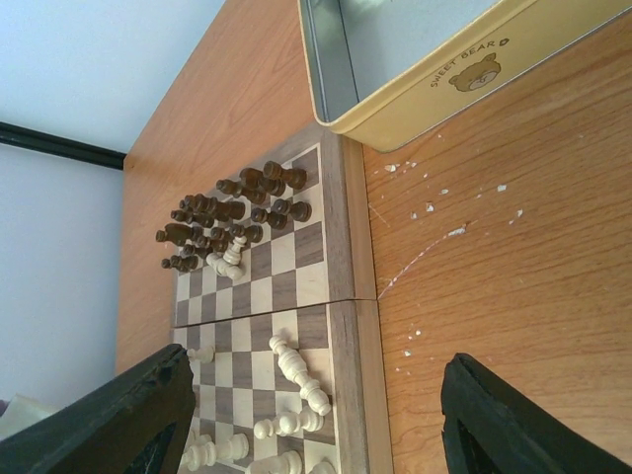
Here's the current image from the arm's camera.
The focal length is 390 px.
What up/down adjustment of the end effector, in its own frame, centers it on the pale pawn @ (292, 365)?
It's 12.5 cm down in the gripper's frame.
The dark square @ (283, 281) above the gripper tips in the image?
Yes.
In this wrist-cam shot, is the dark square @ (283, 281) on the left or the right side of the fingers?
Looks like left.
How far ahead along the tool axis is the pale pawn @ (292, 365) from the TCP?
Around 11.9 cm to go.
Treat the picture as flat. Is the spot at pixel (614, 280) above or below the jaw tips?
In the picture, the spot at pixel (614, 280) is above the jaw tips.
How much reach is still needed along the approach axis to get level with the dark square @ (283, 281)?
Roughly 17.9 cm.
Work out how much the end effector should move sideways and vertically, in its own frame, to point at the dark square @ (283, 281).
Shift 2.8 cm left and 9.8 cm down.
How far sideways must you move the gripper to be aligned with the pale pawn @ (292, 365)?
1.8 cm left, more or less.
